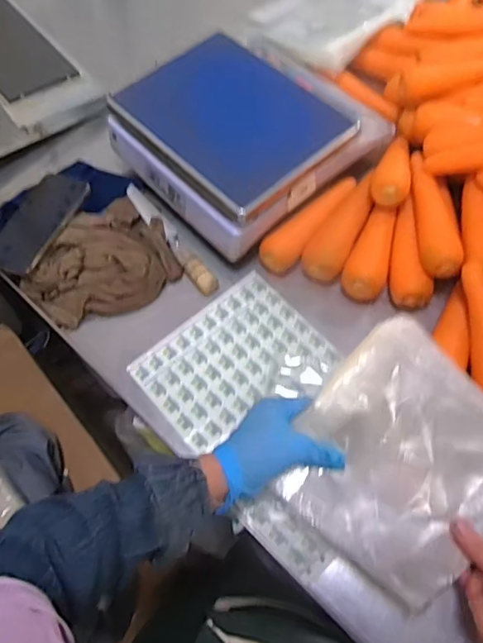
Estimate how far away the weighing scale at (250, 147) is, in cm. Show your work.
Edges: (108, 97), (391, 138)
Actual size parallel to the image plane ≈ 39.9 cm
Apparent size = √((391 − 108)² + (138 − 97)²) = 286 px
Focal length ≈ 510 px
Distance = focal length × actual size ÷ apparent size = 510 × 39.9 ÷ 286 = 71.2 cm
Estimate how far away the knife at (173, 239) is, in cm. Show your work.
Edges: (128, 187), (214, 292)
Actual size parallel to the image plane ≈ 18.6 cm
Apparent size = √((214 − 128)² + (292 − 187)²) = 136 px
Distance = focal length × actual size ÷ apparent size = 510 × 18.6 ÷ 136 = 69.8 cm
